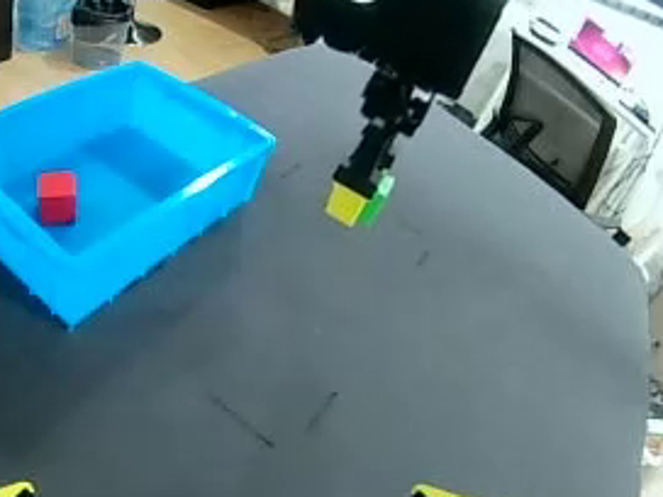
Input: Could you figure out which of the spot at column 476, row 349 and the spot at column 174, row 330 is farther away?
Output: The spot at column 476, row 349.
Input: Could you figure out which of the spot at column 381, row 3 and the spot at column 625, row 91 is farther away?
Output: The spot at column 625, row 91.
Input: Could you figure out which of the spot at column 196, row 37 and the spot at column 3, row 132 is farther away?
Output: The spot at column 196, row 37.
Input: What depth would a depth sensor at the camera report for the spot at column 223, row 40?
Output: 243.1 centimeters.
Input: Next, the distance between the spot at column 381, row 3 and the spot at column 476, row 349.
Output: 31.2 centimeters.
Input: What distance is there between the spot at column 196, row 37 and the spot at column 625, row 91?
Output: 227.4 centimeters.
